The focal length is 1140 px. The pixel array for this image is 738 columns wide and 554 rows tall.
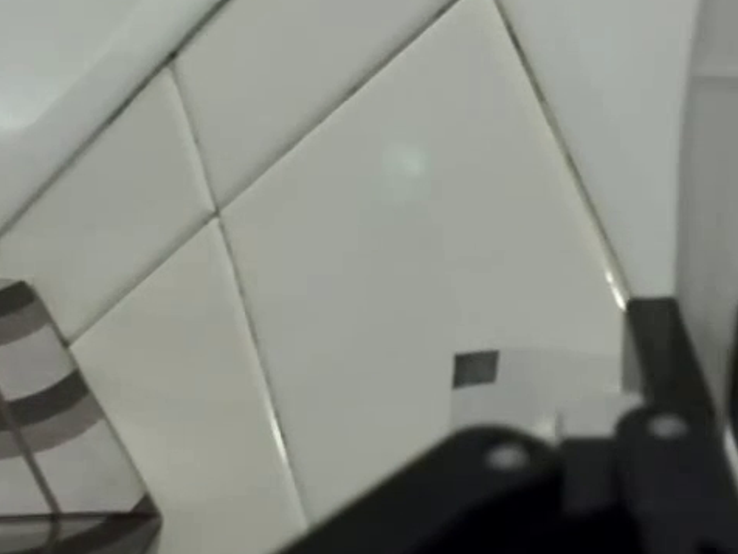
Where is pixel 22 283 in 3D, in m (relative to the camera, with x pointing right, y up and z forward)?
(-0.116, -0.002, 0.405)

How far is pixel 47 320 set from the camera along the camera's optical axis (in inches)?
15.60

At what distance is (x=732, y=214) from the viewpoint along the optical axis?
0.535ft

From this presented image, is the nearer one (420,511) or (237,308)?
(420,511)

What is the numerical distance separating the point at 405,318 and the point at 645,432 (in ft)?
0.543

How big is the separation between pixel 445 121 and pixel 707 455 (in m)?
0.177

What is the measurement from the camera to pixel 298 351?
314 millimetres

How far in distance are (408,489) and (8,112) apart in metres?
0.372

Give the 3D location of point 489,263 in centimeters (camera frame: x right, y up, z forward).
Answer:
(2.9, 0.3, 27.0)

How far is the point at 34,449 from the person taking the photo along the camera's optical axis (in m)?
0.341

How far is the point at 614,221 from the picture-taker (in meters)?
0.246

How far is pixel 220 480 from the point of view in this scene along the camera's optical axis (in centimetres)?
33.1

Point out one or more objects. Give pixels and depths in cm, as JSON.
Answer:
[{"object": "knife", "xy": [727, 129], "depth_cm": 15.9}]

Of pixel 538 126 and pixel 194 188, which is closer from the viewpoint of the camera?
pixel 538 126

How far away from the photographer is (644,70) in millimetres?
244

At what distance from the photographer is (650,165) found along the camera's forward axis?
241mm

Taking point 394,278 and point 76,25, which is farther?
point 76,25

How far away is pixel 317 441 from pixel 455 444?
7.29 inches
